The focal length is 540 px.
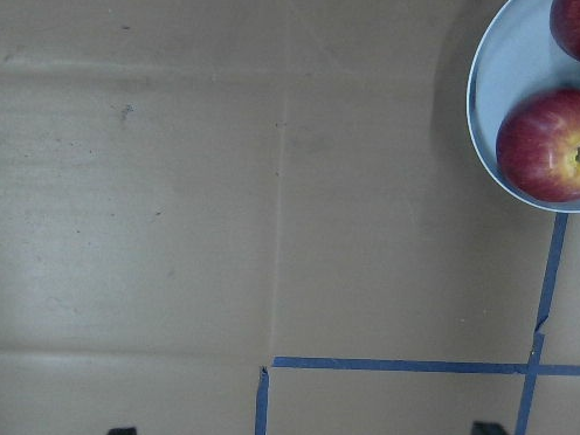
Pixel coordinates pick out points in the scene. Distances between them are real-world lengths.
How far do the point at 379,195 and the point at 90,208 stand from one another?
231 millimetres

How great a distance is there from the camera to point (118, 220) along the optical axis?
16.95 inches

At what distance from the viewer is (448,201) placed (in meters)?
0.446

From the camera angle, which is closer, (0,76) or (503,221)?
(0,76)

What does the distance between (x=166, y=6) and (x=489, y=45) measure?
23.8cm

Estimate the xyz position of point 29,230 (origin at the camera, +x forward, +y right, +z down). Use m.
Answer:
(0.427, -0.210, 0.011)

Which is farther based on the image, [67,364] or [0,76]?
[67,364]

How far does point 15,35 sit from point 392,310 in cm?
36.5

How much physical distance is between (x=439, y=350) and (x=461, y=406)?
0.061m

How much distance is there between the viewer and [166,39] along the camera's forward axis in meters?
0.404

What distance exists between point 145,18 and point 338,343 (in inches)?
11.88

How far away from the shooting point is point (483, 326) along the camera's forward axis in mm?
472

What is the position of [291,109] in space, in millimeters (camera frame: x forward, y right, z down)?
(422, 1, -83)

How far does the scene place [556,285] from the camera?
1.536 feet

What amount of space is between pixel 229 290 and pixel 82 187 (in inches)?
5.69

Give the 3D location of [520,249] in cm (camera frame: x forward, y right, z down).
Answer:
(45.9, 19.0, 2.7)

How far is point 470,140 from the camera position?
0.436 m

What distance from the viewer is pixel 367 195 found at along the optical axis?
0.440m

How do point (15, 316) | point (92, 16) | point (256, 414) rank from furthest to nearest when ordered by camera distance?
point (256, 414)
point (15, 316)
point (92, 16)

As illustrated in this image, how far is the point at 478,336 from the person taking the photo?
474 millimetres

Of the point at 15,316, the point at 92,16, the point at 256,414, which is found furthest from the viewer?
the point at 256,414

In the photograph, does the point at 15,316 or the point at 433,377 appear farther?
the point at 433,377

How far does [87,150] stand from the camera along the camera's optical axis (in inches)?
16.42
